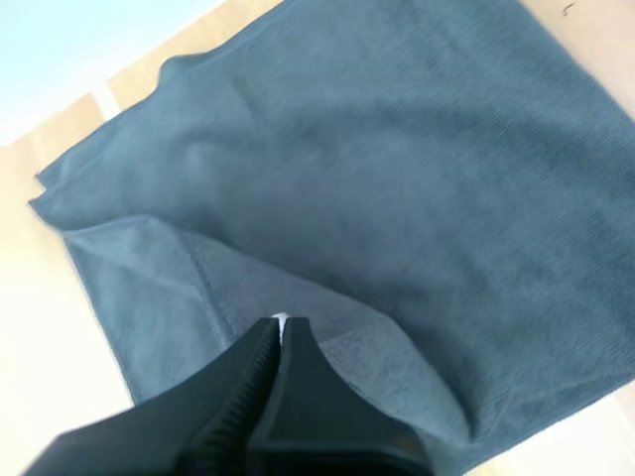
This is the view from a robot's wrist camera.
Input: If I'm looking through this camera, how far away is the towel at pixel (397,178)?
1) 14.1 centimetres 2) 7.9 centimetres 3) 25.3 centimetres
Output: 3
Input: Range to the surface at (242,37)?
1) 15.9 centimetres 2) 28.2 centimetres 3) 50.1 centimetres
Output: 2
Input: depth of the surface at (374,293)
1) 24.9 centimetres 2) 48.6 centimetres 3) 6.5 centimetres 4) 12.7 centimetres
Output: 1
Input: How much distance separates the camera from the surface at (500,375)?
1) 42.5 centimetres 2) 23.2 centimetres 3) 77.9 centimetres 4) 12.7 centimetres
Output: 2
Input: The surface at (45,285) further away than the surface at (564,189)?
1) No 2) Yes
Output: 2
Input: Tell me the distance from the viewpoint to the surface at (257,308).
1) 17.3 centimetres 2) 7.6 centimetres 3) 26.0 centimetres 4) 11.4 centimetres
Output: 3
